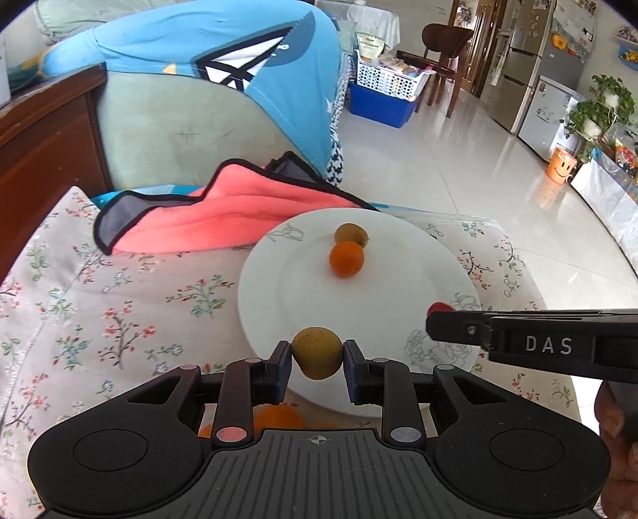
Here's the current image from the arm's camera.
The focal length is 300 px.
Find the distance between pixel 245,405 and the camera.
I'd estimate 7.4 cm.
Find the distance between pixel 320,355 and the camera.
I'd estimate 14.0 cm.
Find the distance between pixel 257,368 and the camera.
I'd estimate 10.6 cm.
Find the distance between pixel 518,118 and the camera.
I'd estimate 209.3 cm.
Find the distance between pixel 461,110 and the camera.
I'd estimate 239.2 cm.
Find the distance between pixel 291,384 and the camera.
I'd estimate 18.0 cm.
